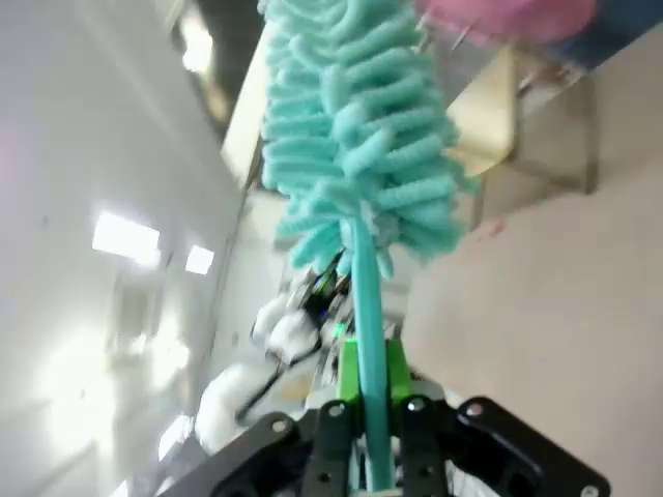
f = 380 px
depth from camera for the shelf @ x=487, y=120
Approx. 18.5 in
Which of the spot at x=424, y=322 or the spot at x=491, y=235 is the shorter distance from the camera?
The spot at x=491, y=235
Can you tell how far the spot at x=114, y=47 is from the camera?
Approx. 80.4 in
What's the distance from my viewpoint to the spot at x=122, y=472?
Approx. 112.1 in
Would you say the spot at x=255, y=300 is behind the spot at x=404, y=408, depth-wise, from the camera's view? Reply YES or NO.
YES
